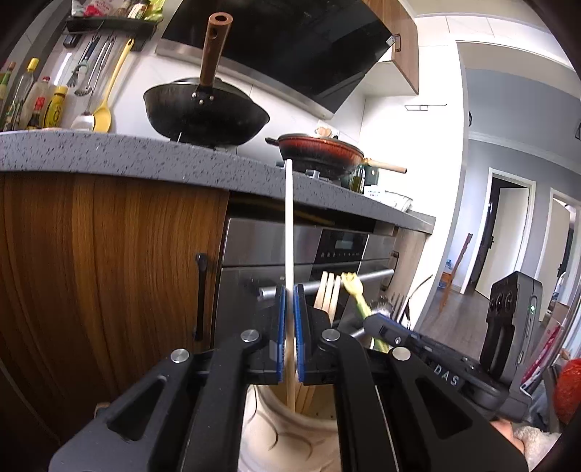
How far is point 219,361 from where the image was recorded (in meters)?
0.07

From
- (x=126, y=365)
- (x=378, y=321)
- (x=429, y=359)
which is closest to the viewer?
(x=429, y=359)

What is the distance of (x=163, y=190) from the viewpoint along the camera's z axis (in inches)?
9.35

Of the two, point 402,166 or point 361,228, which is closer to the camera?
point 361,228

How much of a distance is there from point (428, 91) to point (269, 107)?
0.93 m

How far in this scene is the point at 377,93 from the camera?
1134 mm

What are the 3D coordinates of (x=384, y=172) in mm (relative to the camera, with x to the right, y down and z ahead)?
(553, -374, 1155)

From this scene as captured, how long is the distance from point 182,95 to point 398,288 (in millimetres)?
1048

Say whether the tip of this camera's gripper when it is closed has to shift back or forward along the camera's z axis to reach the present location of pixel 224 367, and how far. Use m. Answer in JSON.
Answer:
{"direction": "back", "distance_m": 0.069}

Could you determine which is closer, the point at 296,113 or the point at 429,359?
the point at 429,359

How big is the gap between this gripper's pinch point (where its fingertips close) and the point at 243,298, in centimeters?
25.2

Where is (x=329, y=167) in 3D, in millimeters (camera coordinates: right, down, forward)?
(138, -233, 705)

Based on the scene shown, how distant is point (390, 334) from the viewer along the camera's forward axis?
0.534 ft

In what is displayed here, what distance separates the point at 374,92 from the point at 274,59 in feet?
2.56

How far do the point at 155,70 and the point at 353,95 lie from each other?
112.9 cm

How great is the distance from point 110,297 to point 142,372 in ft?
0.51

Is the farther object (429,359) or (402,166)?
(402,166)

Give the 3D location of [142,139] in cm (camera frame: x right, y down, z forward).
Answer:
(-15.2, -10.3, 18.1)

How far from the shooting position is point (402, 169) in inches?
31.22

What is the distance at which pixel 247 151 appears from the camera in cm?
87.3

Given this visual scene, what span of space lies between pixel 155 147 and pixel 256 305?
302 mm

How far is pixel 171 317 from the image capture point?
11.30 inches

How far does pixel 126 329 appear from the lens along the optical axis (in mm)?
242

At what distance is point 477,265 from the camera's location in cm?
289.3

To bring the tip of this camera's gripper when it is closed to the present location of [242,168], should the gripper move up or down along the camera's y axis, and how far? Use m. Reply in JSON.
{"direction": "up", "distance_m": 0.122}

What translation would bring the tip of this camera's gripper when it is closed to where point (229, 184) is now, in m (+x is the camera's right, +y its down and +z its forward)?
(-0.071, -0.100, 0.133)

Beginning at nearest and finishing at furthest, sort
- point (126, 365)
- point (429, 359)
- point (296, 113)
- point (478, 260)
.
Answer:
point (429, 359), point (126, 365), point (296, 113), point (478, 260)
